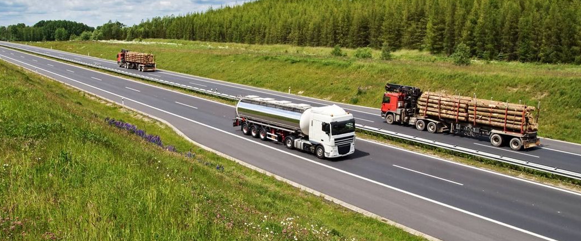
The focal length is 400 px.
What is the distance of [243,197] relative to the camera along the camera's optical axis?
12914 millimetres

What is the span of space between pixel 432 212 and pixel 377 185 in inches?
130

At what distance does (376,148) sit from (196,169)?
44.8 feet

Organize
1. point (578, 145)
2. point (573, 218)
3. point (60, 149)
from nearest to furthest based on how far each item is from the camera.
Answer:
1. point (60, 149)
2. point (573, 218)
3. point (578, 145)

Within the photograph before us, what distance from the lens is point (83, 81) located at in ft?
165

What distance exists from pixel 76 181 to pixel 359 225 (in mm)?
9450

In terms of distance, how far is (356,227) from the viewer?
46.1 ft

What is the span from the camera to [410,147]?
84.1 feet

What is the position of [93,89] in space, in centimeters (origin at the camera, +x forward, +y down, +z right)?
(4478, -351, -2240)

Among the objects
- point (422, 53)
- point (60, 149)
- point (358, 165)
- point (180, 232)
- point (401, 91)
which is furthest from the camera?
point (422, 53)

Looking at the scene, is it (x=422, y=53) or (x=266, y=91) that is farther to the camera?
(x=422, y=53)

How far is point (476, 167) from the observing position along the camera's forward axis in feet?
71.7

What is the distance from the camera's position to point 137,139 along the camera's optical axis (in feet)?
61.8

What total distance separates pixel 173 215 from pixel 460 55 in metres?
45.5

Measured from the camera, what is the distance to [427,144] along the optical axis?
982 inches

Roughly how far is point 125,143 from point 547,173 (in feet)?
64.4

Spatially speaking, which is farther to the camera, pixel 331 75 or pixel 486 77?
pixel 331 75

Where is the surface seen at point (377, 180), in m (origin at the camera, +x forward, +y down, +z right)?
(19.81, 2.96, 4.26)

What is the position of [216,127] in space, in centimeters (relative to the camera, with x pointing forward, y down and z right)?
(3008, 57, -557)

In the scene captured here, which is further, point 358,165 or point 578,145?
point 578,145

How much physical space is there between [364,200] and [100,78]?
161 ft

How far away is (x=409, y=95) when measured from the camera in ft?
106

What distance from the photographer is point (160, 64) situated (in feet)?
248
